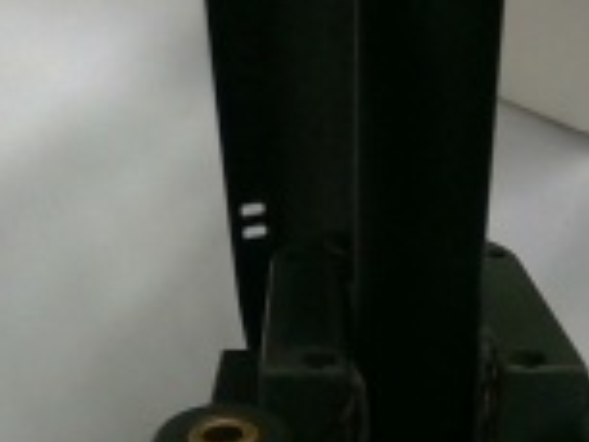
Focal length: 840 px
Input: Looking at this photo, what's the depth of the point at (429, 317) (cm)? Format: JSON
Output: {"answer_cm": 7.6}
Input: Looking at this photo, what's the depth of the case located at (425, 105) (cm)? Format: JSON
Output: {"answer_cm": 7.0}
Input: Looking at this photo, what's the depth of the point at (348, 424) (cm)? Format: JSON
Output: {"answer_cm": 7.9}
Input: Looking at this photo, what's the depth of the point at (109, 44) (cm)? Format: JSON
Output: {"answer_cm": 30.2}
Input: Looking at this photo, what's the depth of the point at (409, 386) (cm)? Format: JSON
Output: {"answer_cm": 7.7}
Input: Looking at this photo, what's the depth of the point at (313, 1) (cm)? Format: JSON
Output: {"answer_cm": 10.8}
